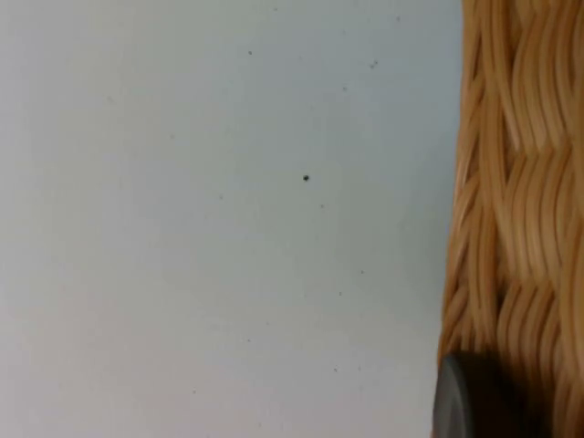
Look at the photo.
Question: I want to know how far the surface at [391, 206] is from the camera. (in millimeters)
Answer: 246 millimeters.

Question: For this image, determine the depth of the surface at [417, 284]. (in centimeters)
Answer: 24.4 centimeters.

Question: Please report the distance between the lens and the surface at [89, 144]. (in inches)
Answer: 8.4 inches.

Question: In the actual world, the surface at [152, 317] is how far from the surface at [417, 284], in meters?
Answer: 0.112 meters.

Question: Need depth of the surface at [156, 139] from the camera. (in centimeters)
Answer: 22.3 centimeters.

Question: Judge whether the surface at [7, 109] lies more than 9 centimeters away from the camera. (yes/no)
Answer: Yes.

